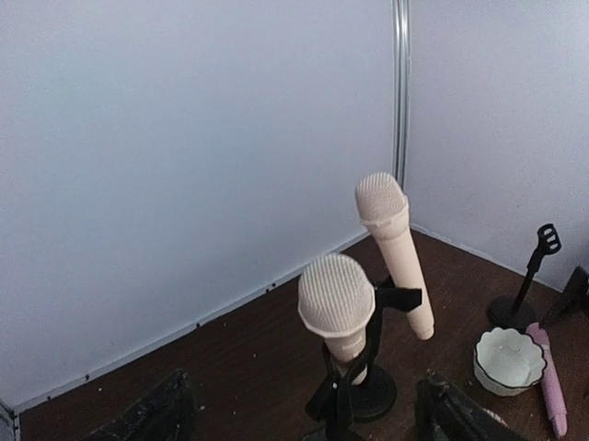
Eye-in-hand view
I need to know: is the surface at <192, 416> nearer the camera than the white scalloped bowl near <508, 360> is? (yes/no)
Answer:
Yes.
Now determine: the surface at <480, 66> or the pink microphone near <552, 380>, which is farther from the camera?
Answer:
The surface at <480, 66>.
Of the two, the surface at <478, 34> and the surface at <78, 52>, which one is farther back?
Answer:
The surface at <478, 34>.
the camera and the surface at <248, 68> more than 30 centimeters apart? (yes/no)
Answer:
Yes.
